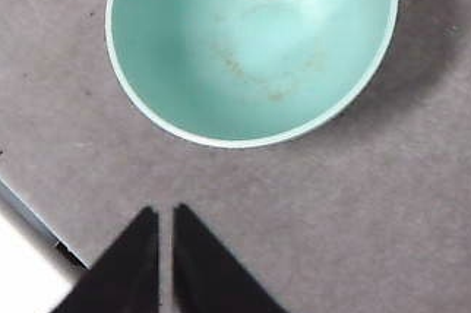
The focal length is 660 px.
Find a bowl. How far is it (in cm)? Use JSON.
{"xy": [253, 6], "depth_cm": 31.8}
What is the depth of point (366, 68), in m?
0.25
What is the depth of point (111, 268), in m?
0.10
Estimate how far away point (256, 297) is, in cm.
8.7
